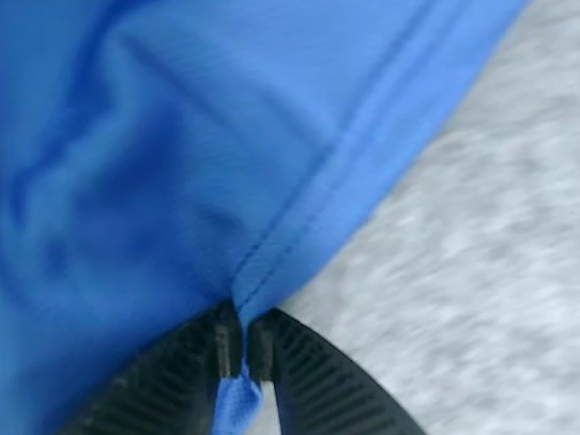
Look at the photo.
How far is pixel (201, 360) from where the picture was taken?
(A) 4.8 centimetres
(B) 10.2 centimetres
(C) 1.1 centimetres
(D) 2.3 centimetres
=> B
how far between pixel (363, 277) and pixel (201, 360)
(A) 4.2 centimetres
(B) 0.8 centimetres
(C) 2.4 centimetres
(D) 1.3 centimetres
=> A
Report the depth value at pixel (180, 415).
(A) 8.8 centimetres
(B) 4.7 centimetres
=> A
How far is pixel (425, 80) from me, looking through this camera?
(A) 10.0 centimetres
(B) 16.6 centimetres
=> A
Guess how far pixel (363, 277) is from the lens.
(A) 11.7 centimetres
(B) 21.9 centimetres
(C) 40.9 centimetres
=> A
